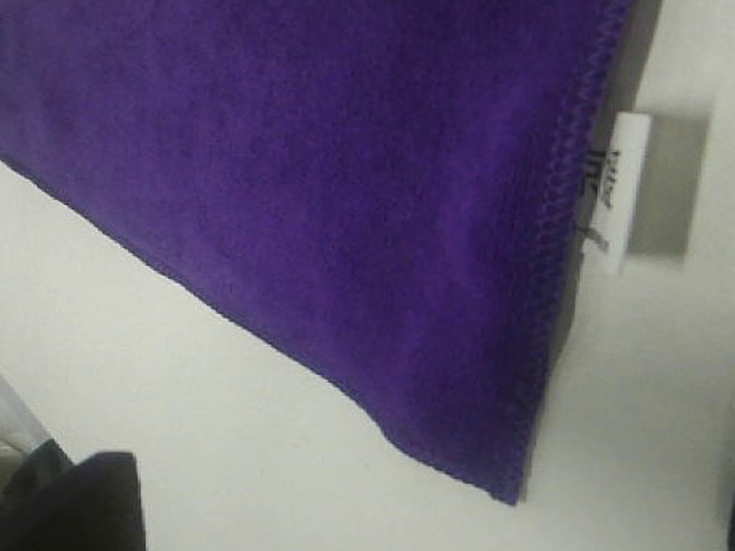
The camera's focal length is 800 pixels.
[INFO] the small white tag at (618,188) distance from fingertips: 2.3 in
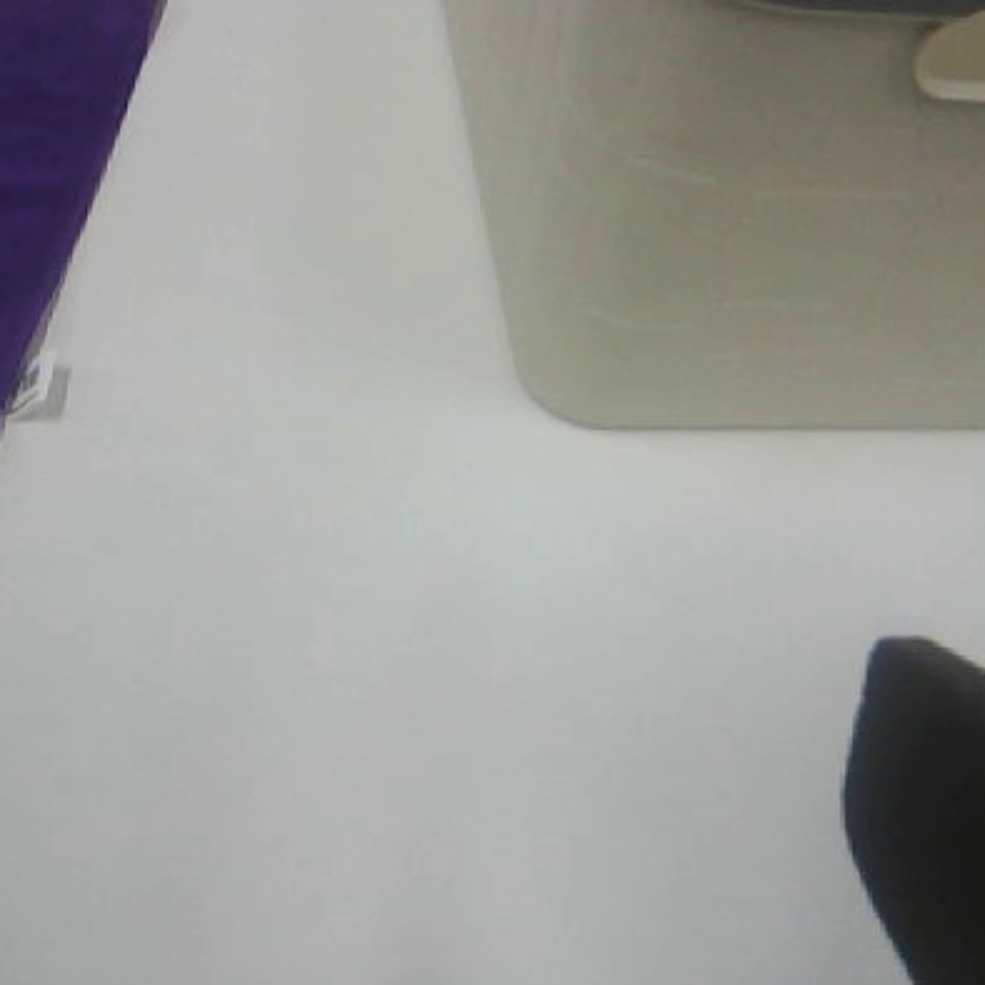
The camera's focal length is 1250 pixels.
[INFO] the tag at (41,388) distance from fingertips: 13.5 in
